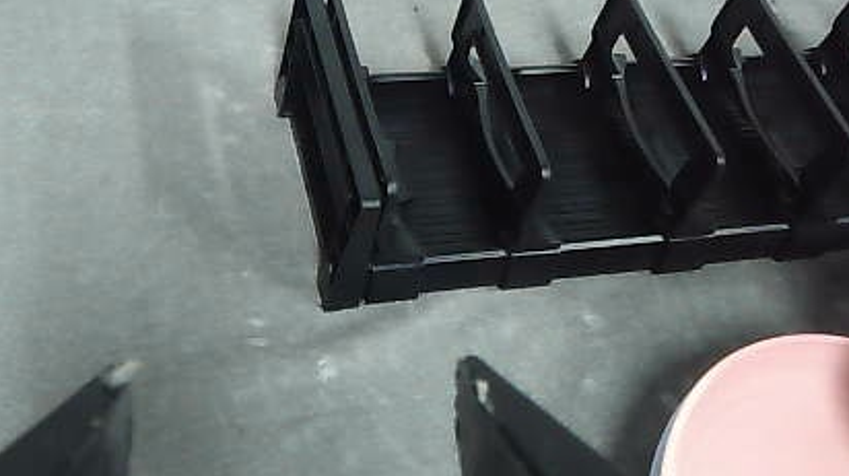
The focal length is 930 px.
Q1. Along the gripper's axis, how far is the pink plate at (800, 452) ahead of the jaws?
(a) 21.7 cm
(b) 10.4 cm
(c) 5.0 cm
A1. (a) 21.7 cm

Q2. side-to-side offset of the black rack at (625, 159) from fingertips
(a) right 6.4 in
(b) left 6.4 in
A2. (a) right 6.4 in

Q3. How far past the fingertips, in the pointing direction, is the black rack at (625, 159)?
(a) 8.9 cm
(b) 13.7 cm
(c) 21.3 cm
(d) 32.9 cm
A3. (d) 32.9 cm

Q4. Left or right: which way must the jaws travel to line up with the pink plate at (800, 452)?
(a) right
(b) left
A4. (a) right

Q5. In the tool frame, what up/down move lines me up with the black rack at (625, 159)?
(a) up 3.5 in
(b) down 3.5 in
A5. (b) down 3.5 in

